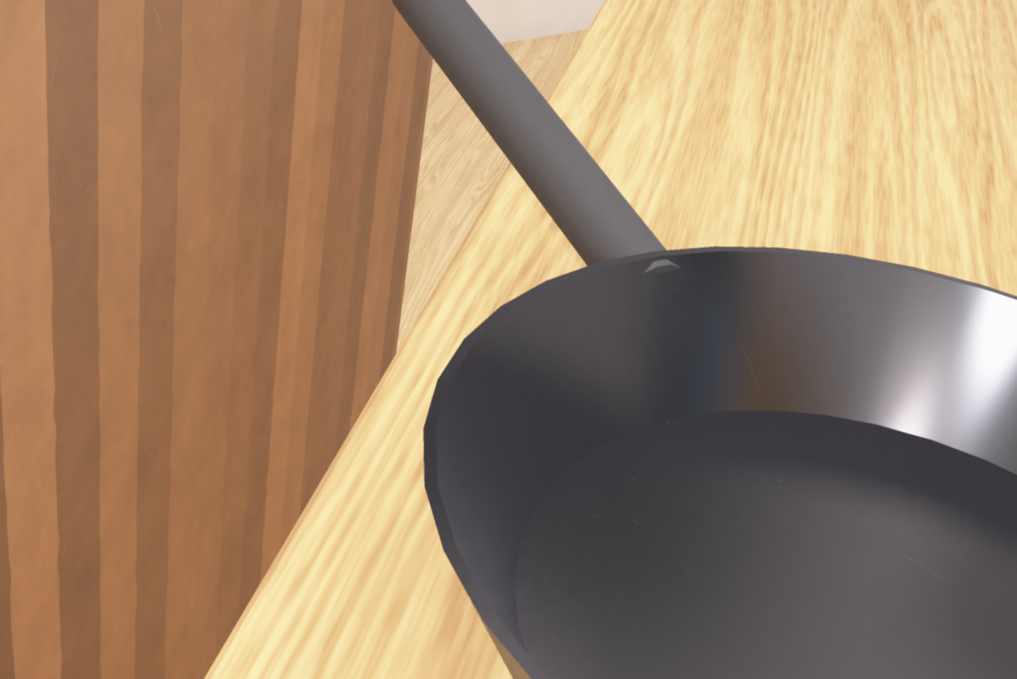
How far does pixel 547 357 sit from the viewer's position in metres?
0.380

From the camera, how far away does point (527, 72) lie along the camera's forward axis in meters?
3.154

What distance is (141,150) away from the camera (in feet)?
3.008

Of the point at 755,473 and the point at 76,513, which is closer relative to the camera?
the point at 755,473

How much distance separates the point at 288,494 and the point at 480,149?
4.496 feet

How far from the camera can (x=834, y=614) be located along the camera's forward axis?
34.9 centimetres

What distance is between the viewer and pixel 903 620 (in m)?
0.350

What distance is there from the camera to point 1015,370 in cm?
41.7

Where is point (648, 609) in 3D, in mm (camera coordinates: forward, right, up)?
(340, 34, -65)

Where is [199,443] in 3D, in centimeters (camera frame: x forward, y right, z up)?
(118.0, -25.8, -8.7)

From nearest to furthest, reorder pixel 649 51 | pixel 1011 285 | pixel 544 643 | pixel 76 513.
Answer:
pixel 544 643
pixel 1011 285
pixel 649 51
pixel 76 513

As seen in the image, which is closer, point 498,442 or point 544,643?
point 544,643

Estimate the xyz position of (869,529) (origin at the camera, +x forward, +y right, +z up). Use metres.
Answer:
(0.380, 0.097, -0.051)

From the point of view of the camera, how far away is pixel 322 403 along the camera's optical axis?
1.572m

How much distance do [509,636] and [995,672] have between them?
14.0 centimetres

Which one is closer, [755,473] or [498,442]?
[498,442]

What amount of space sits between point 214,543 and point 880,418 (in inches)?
37.79

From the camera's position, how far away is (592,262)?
421 mm

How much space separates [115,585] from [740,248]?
0.771 m

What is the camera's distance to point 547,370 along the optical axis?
0.380 m

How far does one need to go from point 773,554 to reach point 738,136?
11.49 inches

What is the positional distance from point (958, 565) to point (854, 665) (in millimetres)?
56

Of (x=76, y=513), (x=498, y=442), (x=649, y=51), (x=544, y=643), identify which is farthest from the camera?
(x=76, y=513)
